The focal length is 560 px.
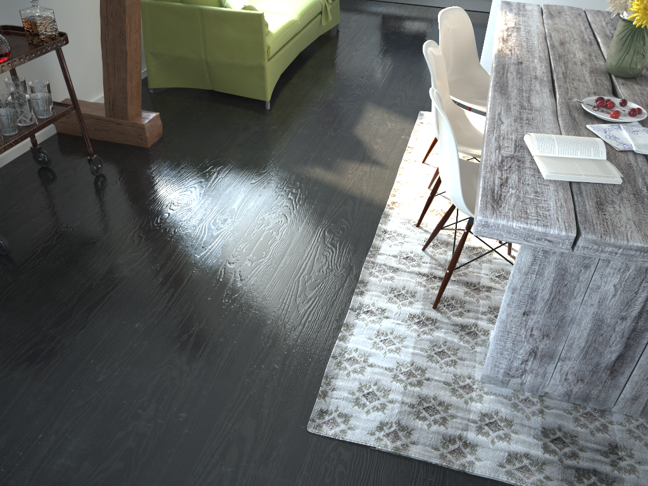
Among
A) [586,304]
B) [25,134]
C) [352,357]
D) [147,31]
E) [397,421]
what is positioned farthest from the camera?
[147,31]

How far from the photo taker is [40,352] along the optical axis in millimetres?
1963

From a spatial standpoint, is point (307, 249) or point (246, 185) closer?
point (307, 249)

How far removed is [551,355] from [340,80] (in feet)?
9.93

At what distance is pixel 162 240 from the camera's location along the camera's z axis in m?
2.53

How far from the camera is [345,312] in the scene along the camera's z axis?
2191mm

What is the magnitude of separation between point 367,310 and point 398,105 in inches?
84.4

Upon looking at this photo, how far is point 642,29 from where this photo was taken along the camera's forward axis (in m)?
2.05

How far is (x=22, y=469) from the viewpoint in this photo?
161cm

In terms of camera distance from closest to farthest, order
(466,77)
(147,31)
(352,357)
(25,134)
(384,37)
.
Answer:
(352,357), (25,134), (466,77), (147,31), (384,37)

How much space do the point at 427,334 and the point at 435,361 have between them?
5.3 inches

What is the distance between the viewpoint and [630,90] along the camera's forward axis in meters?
2.07

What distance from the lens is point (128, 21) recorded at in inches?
113

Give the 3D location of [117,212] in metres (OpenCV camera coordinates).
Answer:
(-0.99, -0.15, 2.70)

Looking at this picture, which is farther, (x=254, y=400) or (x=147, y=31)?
(x=147, y=31)

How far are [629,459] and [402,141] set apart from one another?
222 cm

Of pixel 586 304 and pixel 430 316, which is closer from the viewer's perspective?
pixel 586 304

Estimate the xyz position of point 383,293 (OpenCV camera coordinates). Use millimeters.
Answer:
(241, 205, 2281)

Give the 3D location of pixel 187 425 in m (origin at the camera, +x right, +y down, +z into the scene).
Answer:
(-0.42, 0.57, 1.75)

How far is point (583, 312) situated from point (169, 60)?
315 centimetres

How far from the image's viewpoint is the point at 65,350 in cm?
197

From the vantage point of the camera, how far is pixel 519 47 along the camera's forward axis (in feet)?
8.06

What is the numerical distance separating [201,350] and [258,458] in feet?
1.60
